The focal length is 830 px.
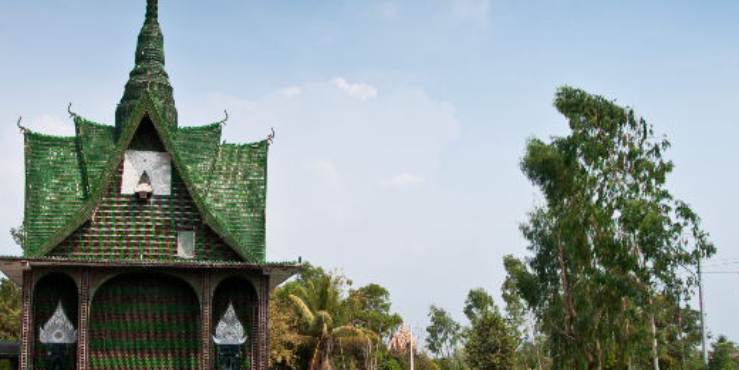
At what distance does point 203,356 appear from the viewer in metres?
23.7

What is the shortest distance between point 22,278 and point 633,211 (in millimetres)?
20346

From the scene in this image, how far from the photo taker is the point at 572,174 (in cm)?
3235

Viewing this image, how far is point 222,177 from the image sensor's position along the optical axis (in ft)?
90.1

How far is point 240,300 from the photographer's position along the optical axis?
82.9ft

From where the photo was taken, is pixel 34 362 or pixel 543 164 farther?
pixel 543 164

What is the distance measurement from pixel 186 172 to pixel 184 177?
20 cm

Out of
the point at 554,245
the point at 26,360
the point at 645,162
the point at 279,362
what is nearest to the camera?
the point at 26,360

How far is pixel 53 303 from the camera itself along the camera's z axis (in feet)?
80.2

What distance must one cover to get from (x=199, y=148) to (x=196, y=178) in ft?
4.05

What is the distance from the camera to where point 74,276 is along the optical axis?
2361cm

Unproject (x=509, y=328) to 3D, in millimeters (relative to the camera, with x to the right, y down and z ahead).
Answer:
(8109, 8285, 47837)

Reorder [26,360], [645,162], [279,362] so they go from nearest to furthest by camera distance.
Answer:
[26,360]
[645,162]
[279,362]

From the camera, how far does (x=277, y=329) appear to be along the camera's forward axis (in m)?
45.6

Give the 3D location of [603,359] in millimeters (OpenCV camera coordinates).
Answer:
(9737, 7259, 34410)

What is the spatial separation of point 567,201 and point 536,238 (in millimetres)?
6021

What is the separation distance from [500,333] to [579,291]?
948 centimetres

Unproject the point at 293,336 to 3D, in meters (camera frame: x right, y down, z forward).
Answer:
(-4.22, 8.39, 45.57)

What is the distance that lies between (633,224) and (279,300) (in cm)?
2673

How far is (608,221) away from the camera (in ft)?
100

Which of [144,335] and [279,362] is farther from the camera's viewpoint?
[279,362]

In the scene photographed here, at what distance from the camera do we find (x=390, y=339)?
2364 inches

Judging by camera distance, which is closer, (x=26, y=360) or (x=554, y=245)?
(x=26, y=360)
